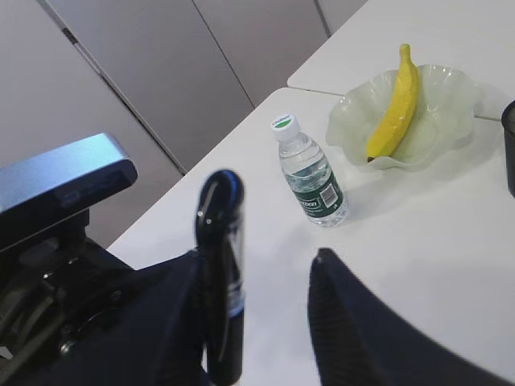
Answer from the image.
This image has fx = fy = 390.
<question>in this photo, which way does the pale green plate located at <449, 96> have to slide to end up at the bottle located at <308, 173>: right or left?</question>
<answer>Left</answer>
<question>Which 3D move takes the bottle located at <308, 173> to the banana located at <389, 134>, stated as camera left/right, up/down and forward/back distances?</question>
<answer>Right: 5.0 inches / up: 2.3 inches / forward: 3.3 inches</answer>
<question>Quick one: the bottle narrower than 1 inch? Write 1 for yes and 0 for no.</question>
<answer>0</answer>
